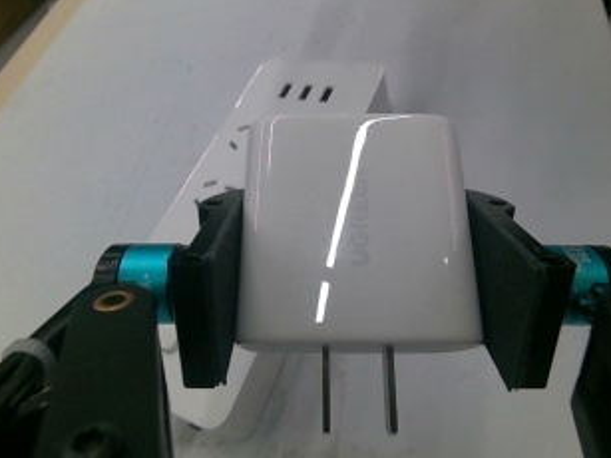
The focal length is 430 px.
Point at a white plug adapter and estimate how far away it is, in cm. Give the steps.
Pixel: (357, 277)
Endpoints: (243, 233), (468, 233)
Apparent span = 468 - 243 = 225 px
Physical span ≈ 5.1 cm
Distance = focal length * physical span / apparent span = 430 * 5.1 / 225 = 9.7 cm
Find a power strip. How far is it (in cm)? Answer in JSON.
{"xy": [307, 86], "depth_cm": 26.6}
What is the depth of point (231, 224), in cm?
9.3
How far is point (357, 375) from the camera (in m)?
0.19
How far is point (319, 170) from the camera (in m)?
0.10
